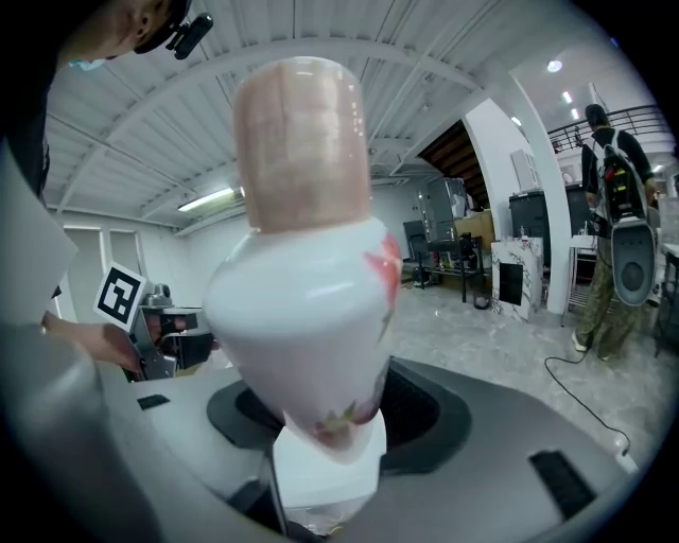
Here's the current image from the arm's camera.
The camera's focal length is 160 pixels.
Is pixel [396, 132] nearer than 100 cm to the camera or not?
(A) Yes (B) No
(B) No
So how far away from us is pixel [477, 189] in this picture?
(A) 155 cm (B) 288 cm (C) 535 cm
(B) 288 cm
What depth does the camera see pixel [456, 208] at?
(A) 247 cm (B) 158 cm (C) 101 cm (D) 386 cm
(A) 247 cm
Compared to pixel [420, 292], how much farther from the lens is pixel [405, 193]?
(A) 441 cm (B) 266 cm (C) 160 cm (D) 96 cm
(C) 160 cm
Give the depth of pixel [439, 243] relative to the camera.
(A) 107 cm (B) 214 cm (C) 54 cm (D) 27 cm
(B) 214 cm
